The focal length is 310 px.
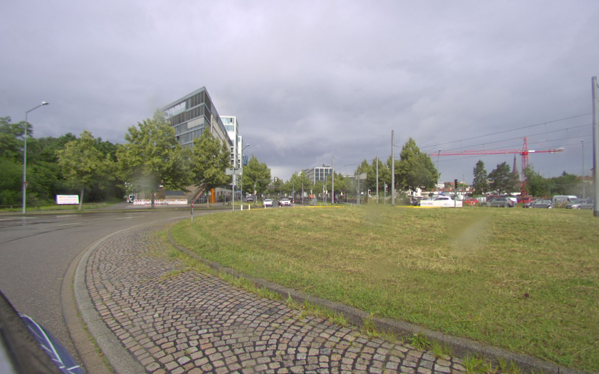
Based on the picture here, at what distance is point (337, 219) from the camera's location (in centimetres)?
1421

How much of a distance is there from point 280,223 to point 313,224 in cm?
146

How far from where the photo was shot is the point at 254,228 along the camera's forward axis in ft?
37.1

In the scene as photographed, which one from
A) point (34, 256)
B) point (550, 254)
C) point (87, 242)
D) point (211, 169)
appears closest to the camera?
point (550, 254)

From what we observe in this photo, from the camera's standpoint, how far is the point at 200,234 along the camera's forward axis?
30.8 ft

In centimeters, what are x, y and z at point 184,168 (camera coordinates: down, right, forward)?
(-218, -1446, 4065)

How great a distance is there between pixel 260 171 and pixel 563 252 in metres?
72.2

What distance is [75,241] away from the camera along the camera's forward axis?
10.3 m

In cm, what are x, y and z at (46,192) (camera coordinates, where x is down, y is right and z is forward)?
(109, -4361, 5477)

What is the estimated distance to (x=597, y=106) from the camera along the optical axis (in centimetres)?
1918

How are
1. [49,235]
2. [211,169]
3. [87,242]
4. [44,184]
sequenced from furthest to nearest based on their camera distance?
1. [44,184]
2. [211,169]
3. [49,235]
4. [87,242]

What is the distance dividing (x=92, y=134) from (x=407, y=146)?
60313 mm

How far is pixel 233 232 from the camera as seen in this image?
34.1ft

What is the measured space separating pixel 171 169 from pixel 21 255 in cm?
3396

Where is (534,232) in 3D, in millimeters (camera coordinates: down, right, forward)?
(1314, 7006, 9100)

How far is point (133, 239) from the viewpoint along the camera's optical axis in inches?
387

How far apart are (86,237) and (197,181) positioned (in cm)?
3753

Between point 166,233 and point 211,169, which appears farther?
point 211,169

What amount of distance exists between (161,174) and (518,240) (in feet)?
137

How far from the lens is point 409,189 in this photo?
71611 mm

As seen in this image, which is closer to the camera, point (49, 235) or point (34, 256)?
point (34, 256)

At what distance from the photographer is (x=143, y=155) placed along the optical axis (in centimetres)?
4108
